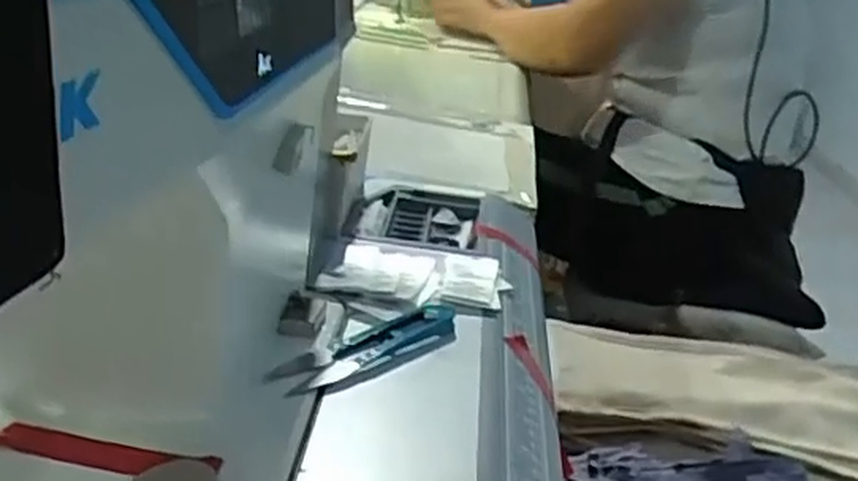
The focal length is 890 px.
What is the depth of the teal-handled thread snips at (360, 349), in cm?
45.3
